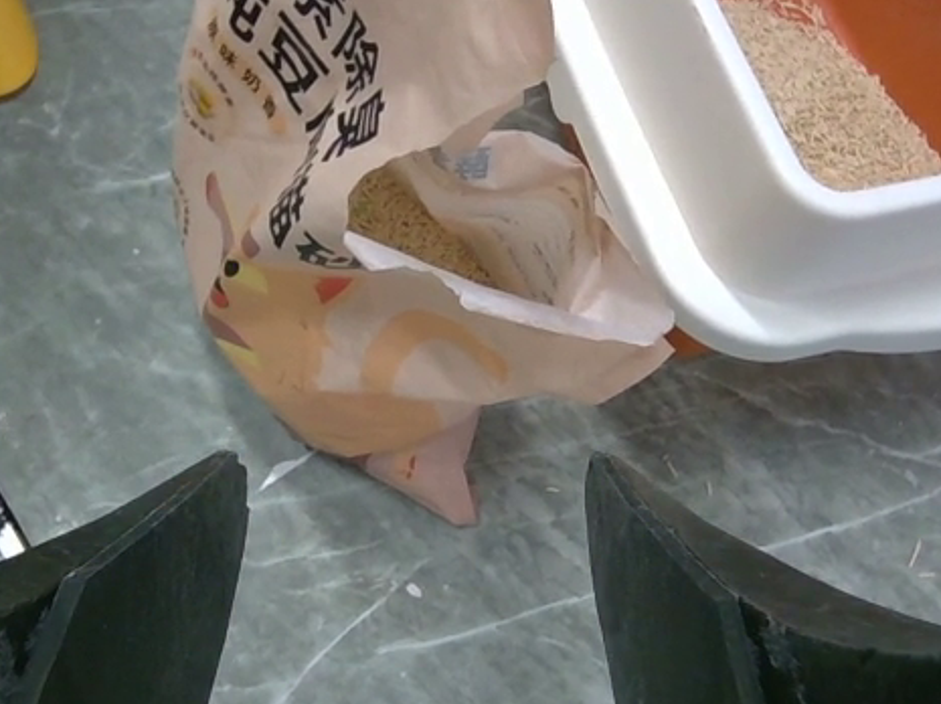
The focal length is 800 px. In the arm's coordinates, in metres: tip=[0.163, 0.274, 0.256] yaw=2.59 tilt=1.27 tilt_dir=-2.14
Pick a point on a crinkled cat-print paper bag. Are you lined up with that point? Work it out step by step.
Crinkled cat-print paper bag: at (371, 27)
Spot straight below the gripper: (397, 608)
Error right in the picture ~ -0.015 m
Error up in the picture ~ 0.148 m
Picture right, in the arm's axes = (cos(yaw), sin(yaw)) = (cos(2.59), sin(2.59)) = (-0.852, 0.524)
Picture up, in the arm's axes = (-sin(yaw), cos(yaw)) = (-0.524, -0.852)
Move = error right * picture right + error up * picture up = -0.015 * (-0.852, 0.524) + 0.148 * (-0.524, -0.852) = (-0.065, -0.134) m
New position = tip + move = (0.163, 0.274) + (-0.065, -0.134) = (0.098, 0.140) m
Length of the move = sqrt((-0.065)**2 + (-0.134)**2) = 0.149 m
Lined up (within 0.02 m)? 0.149 >= 0.02, so no
